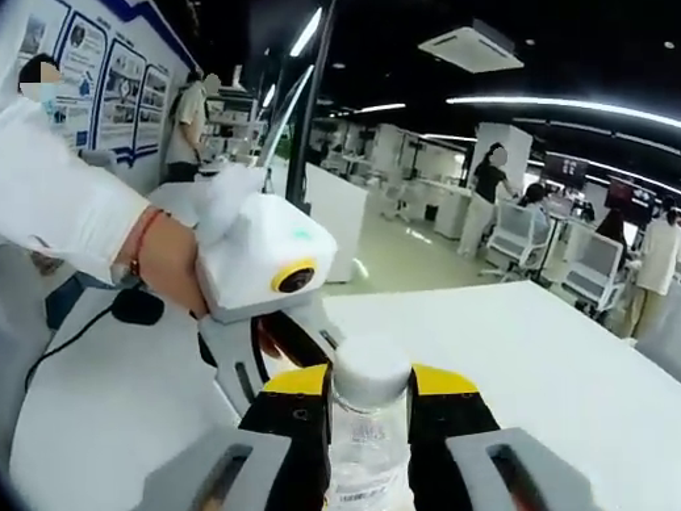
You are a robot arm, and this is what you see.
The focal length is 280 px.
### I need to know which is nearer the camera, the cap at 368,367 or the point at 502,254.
The cap at 368,367.

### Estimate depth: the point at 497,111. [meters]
4.359 m.

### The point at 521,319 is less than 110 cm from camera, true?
Yes.

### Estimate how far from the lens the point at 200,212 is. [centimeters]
13.0 cm.

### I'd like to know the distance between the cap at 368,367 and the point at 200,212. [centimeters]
11.0 cm.

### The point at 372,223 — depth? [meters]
4.076 m.

